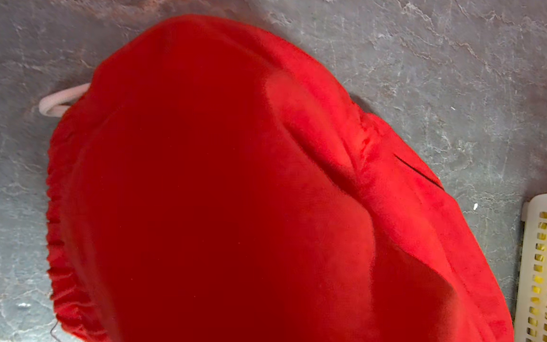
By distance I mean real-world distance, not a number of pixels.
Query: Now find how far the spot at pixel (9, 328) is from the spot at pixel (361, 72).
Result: 10.9 in
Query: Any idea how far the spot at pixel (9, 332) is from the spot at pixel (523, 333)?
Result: 19.5 in
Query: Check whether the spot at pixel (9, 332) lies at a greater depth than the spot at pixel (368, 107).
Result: no
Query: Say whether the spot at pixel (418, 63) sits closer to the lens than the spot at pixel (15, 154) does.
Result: no
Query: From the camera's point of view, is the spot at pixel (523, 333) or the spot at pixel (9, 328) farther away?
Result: the spot at pixel (523, 333)
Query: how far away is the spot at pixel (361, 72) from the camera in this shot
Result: 10.6 in
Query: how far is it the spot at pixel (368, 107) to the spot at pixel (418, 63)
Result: 2.8 in
